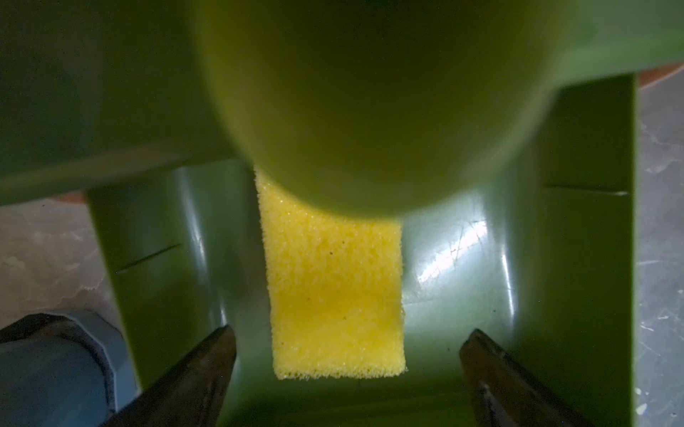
Distance of the open green drawer seen at 462,288 from camera < 300 millimetres?
Yes.
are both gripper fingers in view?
yes, both
What is the true 3D distance from the open green drawer seen at 462,288 to the point at 301,344?
94 millimetres.
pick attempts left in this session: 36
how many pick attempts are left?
There are 36 pick attempts left.
How far is the point at 109,210 from where the picture was taken?
91 millimetres.
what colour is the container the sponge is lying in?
green
The point at 599,244 vs the point at 480,273: is the first one nearer the camera?
Yes.
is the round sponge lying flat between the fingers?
The sponge is rectangular, not round.
